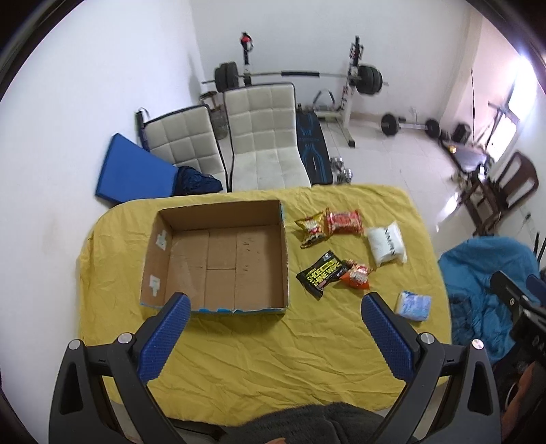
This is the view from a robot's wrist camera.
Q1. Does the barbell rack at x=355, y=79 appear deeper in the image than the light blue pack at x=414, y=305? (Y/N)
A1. Y

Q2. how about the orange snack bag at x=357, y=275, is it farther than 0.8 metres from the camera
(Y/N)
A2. N

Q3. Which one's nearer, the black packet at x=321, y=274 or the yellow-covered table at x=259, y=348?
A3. The yellow-covered table

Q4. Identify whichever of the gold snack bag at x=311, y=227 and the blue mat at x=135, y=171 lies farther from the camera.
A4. The blue mat

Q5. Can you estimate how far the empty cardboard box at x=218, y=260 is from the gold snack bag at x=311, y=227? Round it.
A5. 26 centimetres

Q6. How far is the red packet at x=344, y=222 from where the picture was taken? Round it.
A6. 57 centimetres

